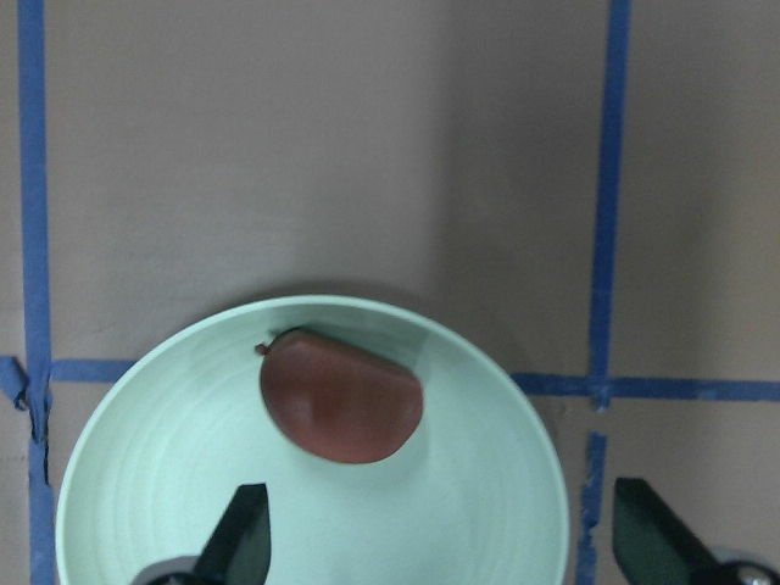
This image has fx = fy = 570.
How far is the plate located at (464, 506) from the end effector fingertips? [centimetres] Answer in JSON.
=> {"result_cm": 9}
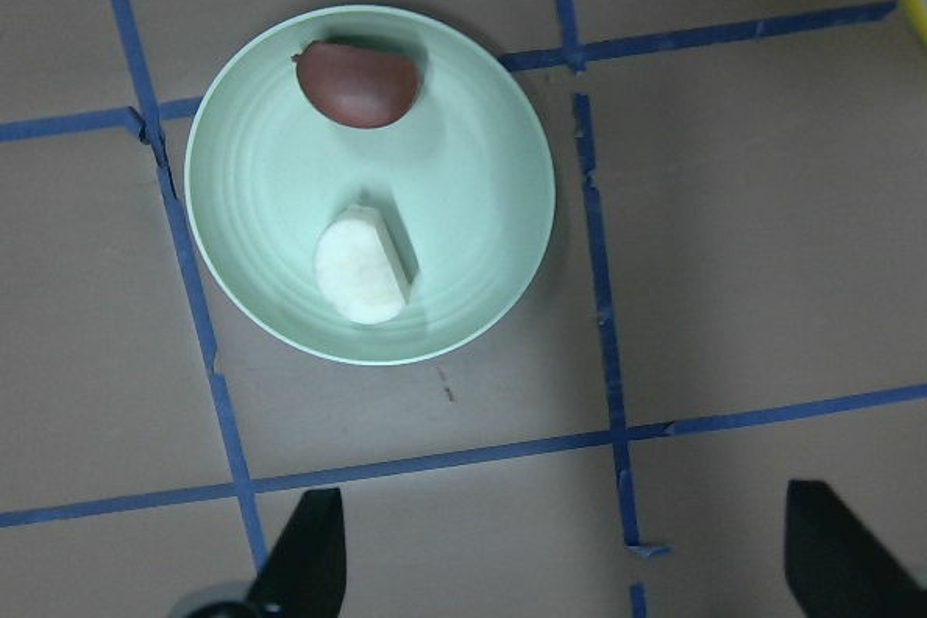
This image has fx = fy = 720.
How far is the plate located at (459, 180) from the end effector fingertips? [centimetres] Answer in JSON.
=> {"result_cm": 27}
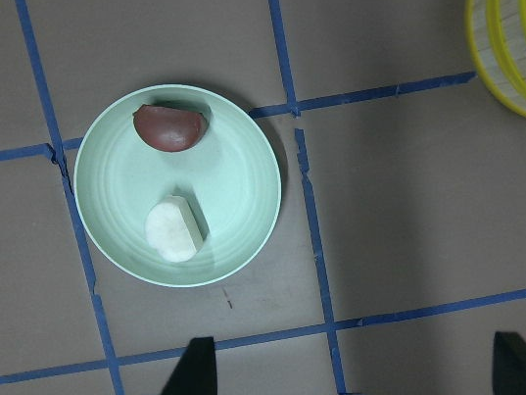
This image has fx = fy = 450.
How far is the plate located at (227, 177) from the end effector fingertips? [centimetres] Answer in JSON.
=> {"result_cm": 32}
